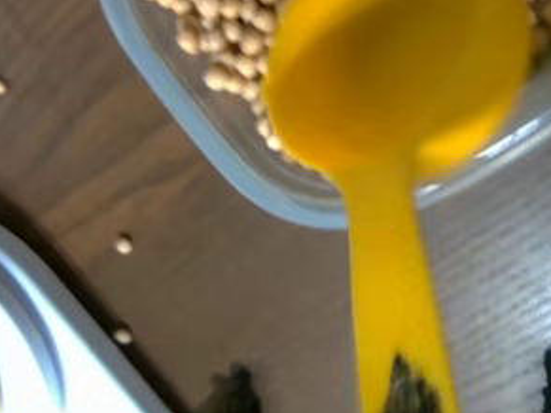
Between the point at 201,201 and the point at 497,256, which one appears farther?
the point at 201,201

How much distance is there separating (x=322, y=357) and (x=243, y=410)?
0.193 metres

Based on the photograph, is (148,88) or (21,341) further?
(21,341)

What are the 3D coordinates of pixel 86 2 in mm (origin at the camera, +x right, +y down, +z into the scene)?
(-75, -82, 263)

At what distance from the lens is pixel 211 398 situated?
305 mm

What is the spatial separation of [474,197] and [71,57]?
0.177 m

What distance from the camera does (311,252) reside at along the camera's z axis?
25.6cm

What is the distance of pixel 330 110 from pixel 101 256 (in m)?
0.216

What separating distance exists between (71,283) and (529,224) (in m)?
0.218

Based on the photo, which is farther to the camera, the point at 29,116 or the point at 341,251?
the point at 29,116

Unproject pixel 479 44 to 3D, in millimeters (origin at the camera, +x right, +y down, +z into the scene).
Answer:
(37, -29, 106)

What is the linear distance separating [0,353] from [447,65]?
0.257 meters

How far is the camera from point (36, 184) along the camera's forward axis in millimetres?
306

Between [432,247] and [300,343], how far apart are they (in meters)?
0.079

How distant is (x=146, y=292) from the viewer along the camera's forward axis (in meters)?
0.300

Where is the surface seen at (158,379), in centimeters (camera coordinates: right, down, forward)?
(-5.5, 8.5, 31.6)

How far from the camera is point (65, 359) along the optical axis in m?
0.302

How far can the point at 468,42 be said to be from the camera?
0.106 metres

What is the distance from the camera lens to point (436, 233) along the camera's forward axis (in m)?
0.229

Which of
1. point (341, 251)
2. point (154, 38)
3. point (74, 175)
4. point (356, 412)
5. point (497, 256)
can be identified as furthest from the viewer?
point (74, 175)

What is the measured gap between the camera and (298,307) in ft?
0.878

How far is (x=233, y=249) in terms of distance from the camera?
0.891 feet

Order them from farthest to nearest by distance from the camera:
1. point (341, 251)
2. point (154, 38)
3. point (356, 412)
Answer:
point (356, 412)
point (341, 251)
point (154, 38)
